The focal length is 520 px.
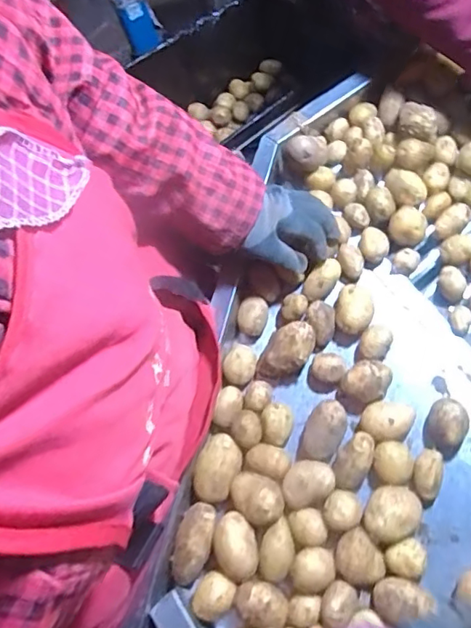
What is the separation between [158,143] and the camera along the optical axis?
1.591 feet

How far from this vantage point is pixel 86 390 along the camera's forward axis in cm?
29.5

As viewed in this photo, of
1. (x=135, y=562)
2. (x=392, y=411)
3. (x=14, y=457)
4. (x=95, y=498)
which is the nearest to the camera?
(x=14, y=457)

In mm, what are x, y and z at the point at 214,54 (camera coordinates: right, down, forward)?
(-58, -673, 1264)

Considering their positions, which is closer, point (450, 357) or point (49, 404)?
point (49, 404)

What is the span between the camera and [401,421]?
57.0cm

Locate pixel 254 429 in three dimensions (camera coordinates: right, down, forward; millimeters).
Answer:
(28, 110, 602)

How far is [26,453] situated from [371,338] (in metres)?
0.408

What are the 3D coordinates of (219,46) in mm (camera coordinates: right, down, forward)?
(-47, -685, 1243)

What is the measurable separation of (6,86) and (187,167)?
0.772ft

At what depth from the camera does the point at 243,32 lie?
3.874ft

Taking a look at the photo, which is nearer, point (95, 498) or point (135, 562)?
point (95, 498)

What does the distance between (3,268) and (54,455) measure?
97mm

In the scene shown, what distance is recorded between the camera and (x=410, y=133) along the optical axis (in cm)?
61.6

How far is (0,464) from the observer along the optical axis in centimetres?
26.0

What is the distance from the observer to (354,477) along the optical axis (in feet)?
1.883

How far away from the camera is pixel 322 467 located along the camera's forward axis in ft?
1.910

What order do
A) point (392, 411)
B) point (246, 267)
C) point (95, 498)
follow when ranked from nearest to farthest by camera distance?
point (95, 498) < point (392, 411) < point (246, 267)

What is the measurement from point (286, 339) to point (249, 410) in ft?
0.271

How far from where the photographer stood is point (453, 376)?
0.594 m

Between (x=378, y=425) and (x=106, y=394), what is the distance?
0.348 metres

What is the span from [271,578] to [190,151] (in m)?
0.417

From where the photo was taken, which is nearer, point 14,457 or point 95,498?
point 14,457
